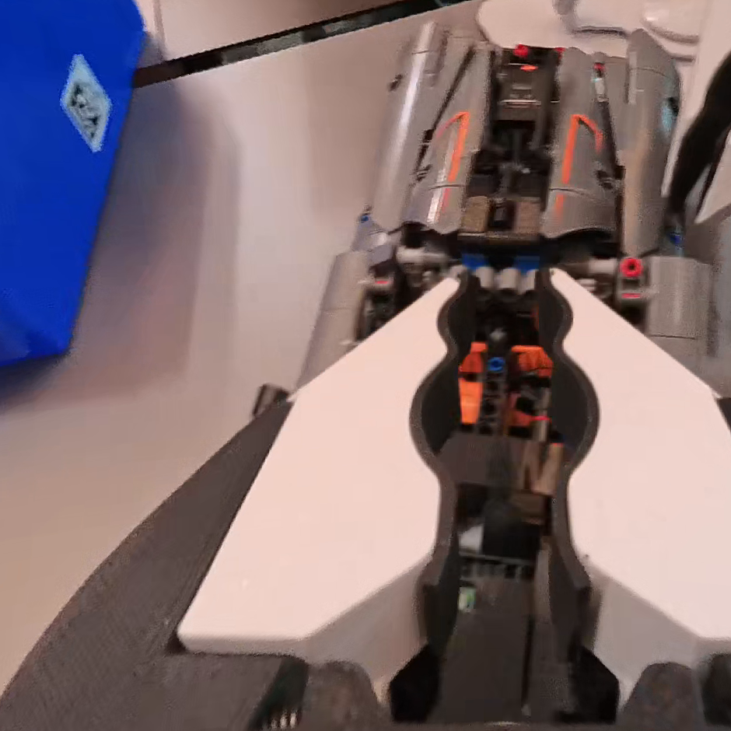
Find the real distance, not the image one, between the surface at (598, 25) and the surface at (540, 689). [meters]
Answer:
about 0.350 meters
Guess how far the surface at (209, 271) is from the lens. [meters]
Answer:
about 0.310 meters
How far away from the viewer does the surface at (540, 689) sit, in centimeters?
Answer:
about 13.1 centimeters
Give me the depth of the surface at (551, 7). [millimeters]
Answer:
about 360 millimeters
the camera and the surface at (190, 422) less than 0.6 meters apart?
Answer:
yes
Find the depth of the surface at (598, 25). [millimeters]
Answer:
about 335 millimeters
